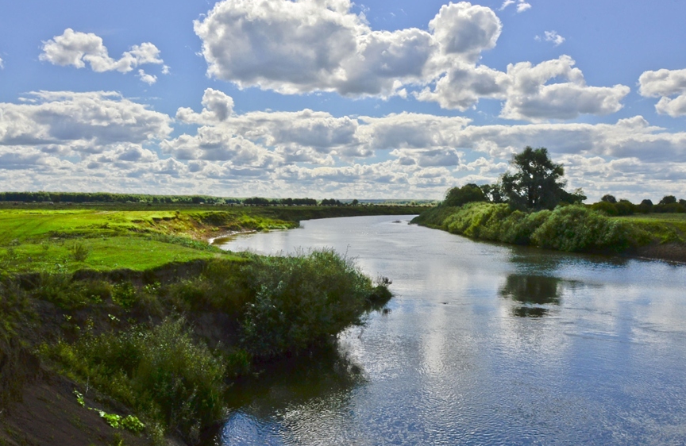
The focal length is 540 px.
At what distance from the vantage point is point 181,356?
41.5 feet

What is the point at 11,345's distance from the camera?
914 centimetres

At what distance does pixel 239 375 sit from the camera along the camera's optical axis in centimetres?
1594

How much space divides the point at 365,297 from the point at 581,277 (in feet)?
64.6

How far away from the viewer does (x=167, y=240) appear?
1080 inches

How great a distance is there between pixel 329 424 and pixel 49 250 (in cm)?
1177

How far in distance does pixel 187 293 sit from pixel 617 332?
17.1 metres

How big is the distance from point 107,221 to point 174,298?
31.4m

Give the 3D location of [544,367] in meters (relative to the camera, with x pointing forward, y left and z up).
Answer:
(17.43, -6.54, -4.68)

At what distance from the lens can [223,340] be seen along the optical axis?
16.9 m

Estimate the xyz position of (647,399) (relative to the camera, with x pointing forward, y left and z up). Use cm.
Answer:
(1482, -842, -489)

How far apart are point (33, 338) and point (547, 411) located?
40.7ft

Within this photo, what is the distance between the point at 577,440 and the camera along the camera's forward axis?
488 inches

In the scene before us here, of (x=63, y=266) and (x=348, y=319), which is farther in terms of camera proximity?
(x=348, y=319)

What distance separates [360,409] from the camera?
45.7 ft

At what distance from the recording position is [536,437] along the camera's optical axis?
41.1ft

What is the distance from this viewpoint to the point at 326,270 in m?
19.3

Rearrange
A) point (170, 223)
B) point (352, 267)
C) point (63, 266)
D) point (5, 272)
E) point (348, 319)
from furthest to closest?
point (170, 223), point (352, 267), point (348, 319), point (63, 266), point (5, 272)

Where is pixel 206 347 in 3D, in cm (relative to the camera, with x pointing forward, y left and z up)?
(1467, 372, -342)

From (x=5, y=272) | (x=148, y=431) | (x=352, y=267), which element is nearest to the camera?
(x=148, y=431)

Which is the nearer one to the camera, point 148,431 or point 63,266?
point 148,431

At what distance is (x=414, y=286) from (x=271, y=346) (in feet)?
57.7

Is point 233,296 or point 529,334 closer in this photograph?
point 233,296
